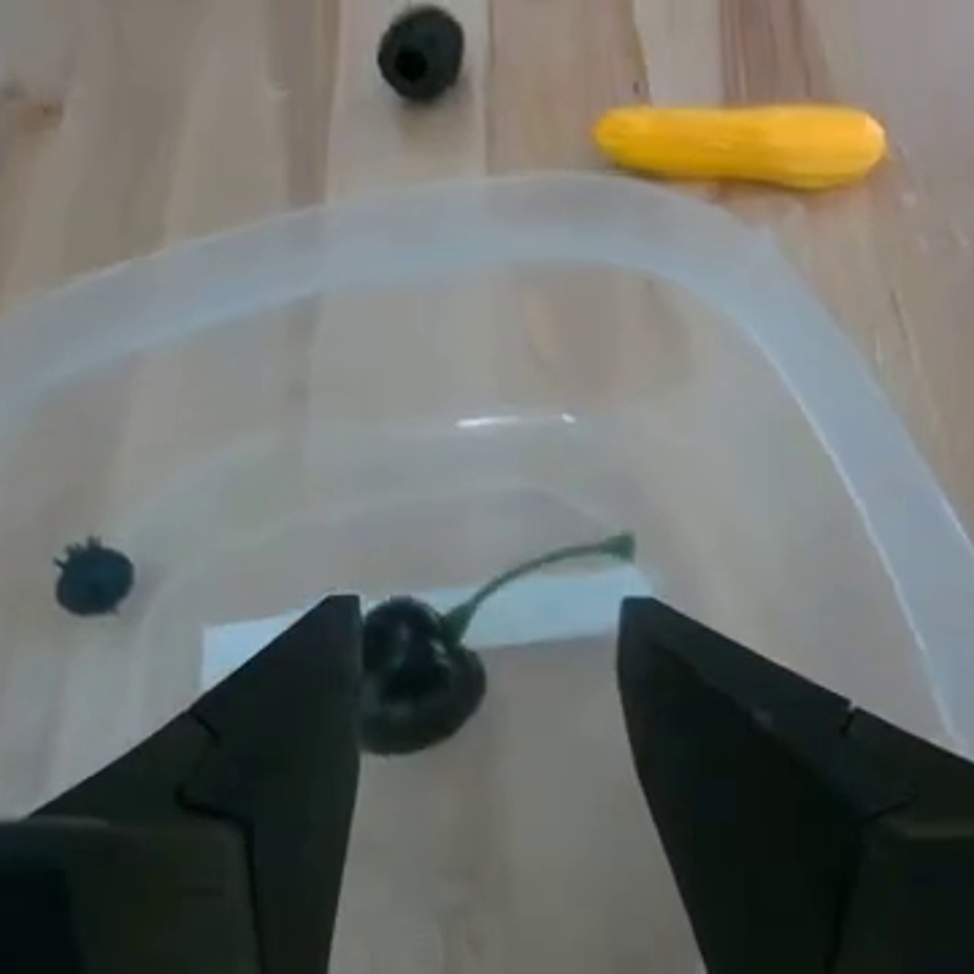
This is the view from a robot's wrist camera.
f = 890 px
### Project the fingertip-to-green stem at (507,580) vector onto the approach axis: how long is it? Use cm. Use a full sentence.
To be level with the green stem at (507,580), the gripper must still advance 5.7 cm.

